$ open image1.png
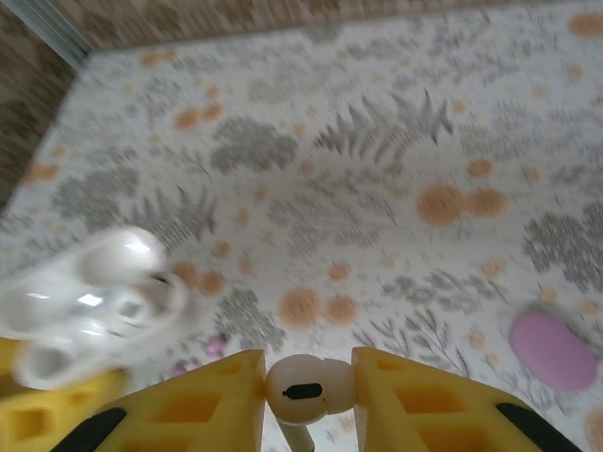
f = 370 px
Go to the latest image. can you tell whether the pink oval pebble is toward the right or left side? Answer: Right.
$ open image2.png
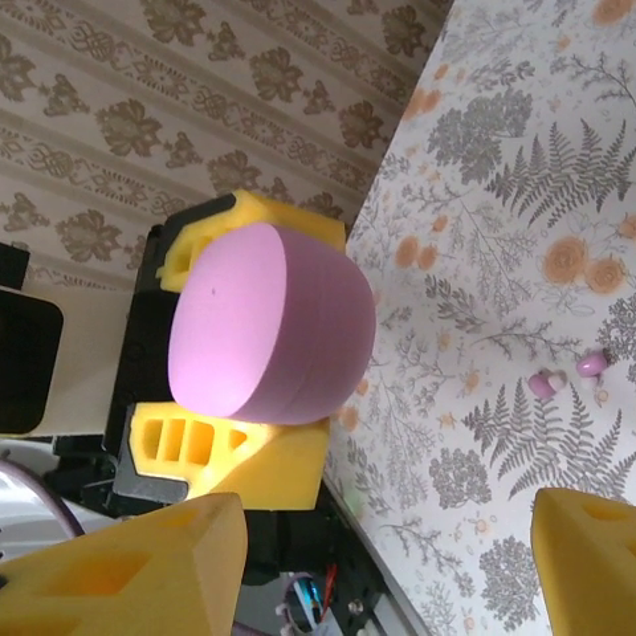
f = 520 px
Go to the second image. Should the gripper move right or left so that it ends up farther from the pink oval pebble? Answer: Left.
